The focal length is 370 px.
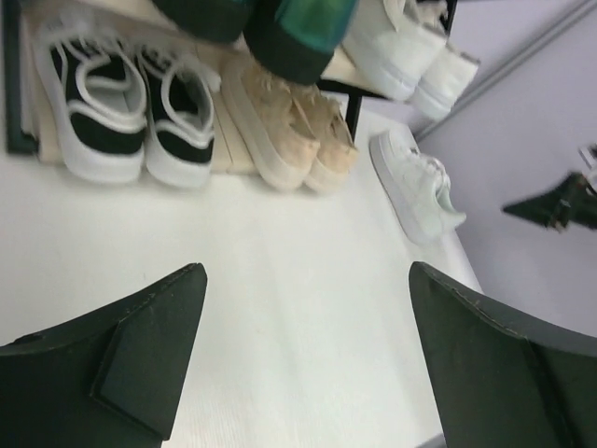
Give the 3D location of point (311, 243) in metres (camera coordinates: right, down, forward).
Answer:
(0.013, 0.029, 0.582)

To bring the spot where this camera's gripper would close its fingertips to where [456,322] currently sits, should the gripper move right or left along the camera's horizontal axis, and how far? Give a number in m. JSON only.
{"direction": "right", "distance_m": 0.042}

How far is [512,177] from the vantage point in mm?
871

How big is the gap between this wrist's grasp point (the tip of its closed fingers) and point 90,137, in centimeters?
29.8

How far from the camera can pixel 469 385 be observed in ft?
0.30

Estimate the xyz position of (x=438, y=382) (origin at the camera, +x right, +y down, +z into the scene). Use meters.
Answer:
(0.043, 0.050, 0.115)

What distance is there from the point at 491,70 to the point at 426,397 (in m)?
0.78

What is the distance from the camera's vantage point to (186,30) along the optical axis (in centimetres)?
25.7

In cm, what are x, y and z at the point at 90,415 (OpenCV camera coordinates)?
(-4.3, 3.8, 7.2)

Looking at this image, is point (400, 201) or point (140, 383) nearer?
point (140, 383)

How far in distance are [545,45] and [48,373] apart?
3.487 ft

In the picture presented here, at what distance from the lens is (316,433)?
1.442ft

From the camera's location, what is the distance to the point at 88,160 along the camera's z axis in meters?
0.35

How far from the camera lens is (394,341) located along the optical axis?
593 millimetres

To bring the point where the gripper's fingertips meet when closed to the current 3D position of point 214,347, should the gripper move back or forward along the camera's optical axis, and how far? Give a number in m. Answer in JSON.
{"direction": "forward", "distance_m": 0.264}

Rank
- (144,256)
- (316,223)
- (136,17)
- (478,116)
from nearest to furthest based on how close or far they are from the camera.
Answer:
(136,17) < (144,256) < (316,223) < (478,116)

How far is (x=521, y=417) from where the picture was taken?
7.1cm

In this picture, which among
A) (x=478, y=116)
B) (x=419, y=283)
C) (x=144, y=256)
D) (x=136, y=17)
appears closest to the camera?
(x=419, y=283)

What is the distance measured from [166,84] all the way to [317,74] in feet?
0.58

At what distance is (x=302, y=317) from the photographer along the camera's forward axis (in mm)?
505

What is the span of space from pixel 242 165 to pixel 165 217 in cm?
14.1

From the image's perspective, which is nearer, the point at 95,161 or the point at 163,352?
the point at 163,352

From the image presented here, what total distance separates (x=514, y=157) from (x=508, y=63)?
0.23 m

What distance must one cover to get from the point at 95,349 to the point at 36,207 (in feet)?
1.23

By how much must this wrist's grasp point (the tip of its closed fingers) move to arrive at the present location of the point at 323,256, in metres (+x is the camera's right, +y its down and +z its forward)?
(0.031, 0.031, 0.435)

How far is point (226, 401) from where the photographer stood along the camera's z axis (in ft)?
1.29

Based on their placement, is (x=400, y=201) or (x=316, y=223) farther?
(x=400, y=201)
